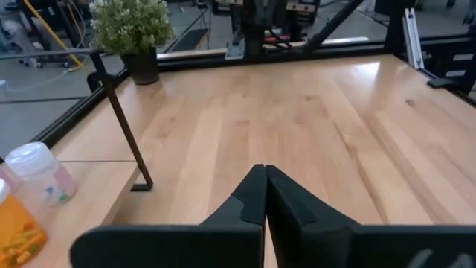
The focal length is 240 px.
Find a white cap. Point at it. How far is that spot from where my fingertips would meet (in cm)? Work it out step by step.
Where the fingertips would meet: at (262, 178), depth ≈ 11.0 cm
White cap: at (30, 159), depth ≈ 21.9 cm
Ahead = object depth - fingertip depth = 21.9 - 11.0 = 10.9 cm
Right of the fingertips ≈ -20.2 cm
Down from the fingertips ≈ 0.2 cm
Total distance = sqrt(ahead^2 + right^2 + down^2) = sqrt(10.9^2 + (-20.2)^2 + 0.2^2) = 23.0 cm
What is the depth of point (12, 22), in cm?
344.9
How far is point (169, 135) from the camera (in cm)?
41.7
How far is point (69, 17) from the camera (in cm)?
372.1
